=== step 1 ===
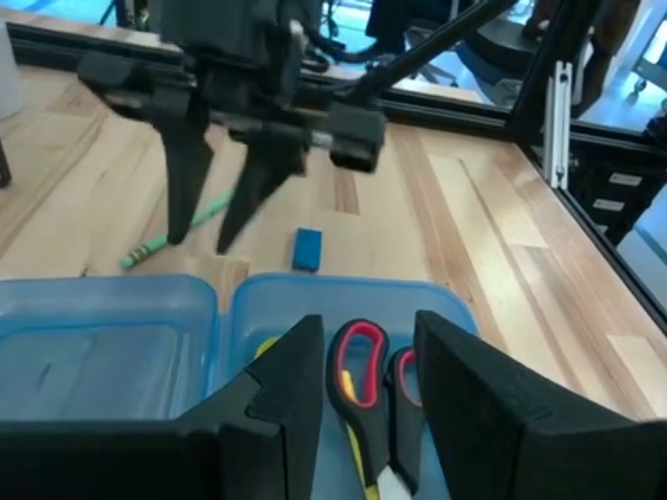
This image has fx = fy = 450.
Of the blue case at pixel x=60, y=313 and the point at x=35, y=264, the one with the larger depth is the point at x=35, y=264.
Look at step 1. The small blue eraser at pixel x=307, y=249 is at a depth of thirty-four centimetres.
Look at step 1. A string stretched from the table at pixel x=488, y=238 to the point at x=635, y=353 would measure fourteen centimetres.
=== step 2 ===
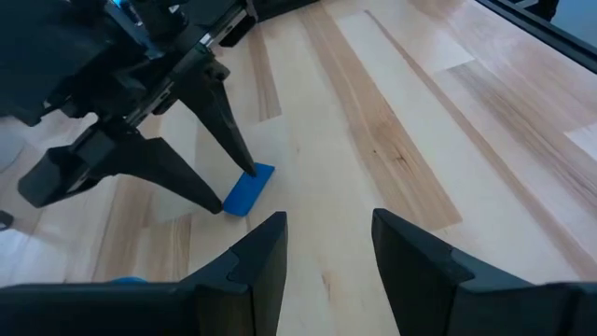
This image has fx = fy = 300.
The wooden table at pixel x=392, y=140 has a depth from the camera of twenty-three centimetres.
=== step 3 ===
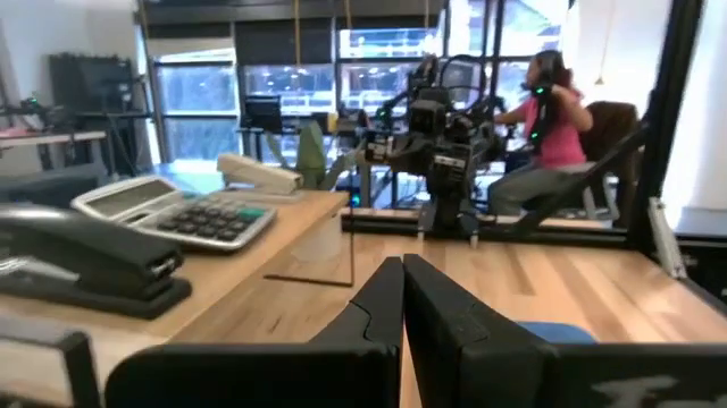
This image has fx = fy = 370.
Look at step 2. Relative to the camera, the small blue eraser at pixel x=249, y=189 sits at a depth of twenty-three centimetres.
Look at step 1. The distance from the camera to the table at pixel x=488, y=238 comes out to forty centimetres.
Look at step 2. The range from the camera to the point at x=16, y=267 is twenty-five centimetres.
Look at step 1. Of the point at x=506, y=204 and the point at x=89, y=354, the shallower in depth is the point at x=89, y=354.
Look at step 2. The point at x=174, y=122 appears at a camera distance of thirty-two centimetres.
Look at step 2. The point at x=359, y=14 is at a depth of thirty-seven centimetres.
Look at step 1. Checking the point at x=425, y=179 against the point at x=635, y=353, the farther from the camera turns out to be the point at x=425, y=179.
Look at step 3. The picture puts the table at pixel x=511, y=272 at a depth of sixty-one centimetres.
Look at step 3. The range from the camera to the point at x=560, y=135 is one hundred ninety-eight centimetres.
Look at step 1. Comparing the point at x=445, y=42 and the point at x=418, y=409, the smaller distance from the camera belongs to the point at x=418, y=409.
